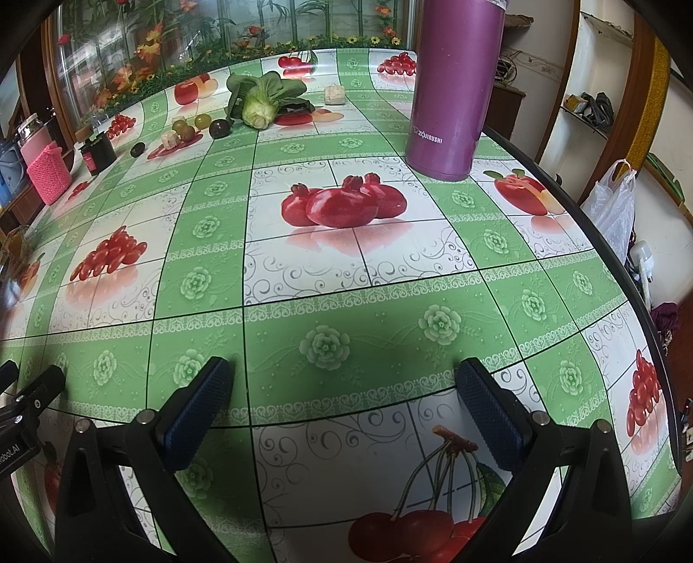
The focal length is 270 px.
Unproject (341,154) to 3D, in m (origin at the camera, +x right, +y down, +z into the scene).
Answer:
(-0.001, -0.120, 0.223)

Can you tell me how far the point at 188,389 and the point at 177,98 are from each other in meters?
0.524

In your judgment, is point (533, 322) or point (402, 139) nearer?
point (533, 322)

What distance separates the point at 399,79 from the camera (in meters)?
0.380

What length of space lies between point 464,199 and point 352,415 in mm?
175

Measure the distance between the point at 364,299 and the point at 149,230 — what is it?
0.171m

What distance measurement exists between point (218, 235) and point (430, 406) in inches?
6.16

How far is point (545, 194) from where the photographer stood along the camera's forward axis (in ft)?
0.670

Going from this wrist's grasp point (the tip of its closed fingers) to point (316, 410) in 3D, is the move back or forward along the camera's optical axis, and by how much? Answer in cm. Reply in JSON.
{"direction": "back", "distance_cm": 3.0}

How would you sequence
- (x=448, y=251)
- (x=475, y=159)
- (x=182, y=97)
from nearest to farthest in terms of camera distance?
(x=448, y=251), (x=475, y=159), (x=182, y=97)

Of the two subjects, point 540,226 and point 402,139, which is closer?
point 540,226

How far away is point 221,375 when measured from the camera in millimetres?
97

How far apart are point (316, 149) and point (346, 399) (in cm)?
21.8

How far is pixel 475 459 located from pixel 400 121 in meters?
0.347

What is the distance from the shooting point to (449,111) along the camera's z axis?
155 millimetres

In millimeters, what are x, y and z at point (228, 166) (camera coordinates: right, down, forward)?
(-107, -112, 215)

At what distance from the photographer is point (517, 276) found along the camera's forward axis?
0.465ft

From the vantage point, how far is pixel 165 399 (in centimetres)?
9.8

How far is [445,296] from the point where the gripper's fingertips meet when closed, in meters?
0.061

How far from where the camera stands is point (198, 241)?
0.512 ft

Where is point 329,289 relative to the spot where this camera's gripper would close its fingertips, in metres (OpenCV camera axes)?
(-0.008, -0.035, 0.007)

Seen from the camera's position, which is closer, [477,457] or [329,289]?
[477,457]

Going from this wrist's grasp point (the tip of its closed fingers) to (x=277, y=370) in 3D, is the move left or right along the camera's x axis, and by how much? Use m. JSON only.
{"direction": "left", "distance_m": 0.030}

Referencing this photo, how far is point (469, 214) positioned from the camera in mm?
176

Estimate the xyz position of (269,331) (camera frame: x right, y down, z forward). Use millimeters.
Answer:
(-35, 22, 121)

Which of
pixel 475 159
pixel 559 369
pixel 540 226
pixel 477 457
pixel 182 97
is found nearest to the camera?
pixel 477 457

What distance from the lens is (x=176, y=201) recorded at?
0.604 feet
